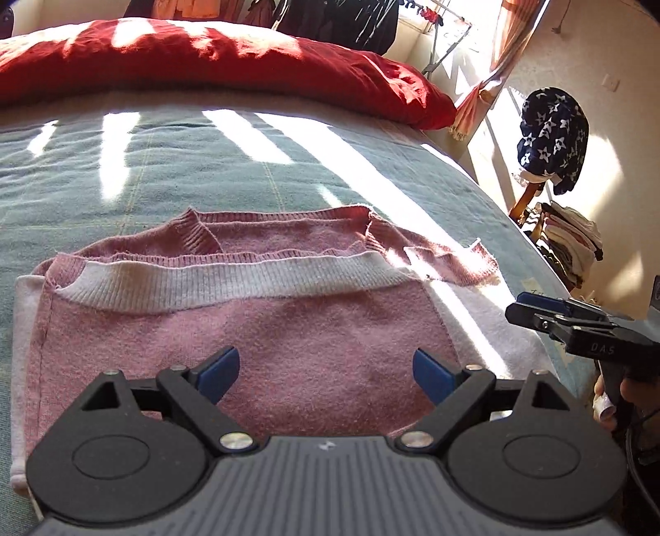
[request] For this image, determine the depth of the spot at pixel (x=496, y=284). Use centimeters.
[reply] 33.4 cm.
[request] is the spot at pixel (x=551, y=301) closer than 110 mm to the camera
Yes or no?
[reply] No.
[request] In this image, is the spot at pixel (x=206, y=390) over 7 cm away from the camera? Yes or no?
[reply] Yes.
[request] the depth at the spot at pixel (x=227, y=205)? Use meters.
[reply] 0.295 m.
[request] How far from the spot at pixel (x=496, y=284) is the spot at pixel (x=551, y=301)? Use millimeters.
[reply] 91 mm.
